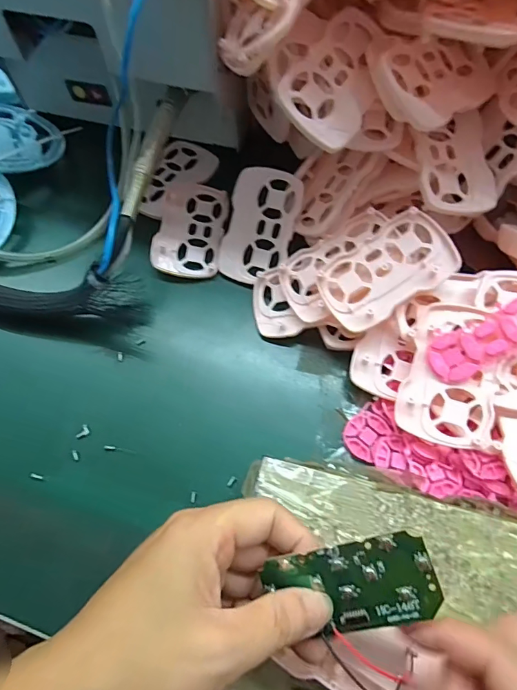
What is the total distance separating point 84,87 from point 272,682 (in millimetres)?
457

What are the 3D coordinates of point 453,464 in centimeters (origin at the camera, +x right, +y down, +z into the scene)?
(12.3, 7.5, 27.2)

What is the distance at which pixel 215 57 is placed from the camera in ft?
0.941

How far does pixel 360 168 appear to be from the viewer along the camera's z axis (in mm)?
316

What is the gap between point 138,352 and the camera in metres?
0.323

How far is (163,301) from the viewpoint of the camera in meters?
0.336

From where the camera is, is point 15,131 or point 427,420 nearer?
point 427,420

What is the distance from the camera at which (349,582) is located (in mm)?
185

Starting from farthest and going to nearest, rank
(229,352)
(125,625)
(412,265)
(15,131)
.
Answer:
(15,131)
(229,352)
(412,265)
(125,625)

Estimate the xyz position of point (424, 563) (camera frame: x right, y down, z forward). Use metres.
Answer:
(0.068, 0.089, 0.175)

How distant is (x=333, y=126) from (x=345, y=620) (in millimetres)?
267

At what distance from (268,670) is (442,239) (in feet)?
0.884

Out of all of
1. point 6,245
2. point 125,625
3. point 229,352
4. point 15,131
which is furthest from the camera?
point 15,131

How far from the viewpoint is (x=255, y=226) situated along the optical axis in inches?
13.34

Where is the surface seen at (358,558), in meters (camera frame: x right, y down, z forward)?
(0.042, 0.090, 0.182)

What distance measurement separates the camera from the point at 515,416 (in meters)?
0.264

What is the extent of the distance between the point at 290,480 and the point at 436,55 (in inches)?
11.12

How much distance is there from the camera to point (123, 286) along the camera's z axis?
32.4 centimetres

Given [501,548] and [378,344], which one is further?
[378,344]

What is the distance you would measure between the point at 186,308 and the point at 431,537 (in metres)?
0.227

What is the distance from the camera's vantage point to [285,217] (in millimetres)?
333

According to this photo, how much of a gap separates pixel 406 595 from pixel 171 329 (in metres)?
0.230
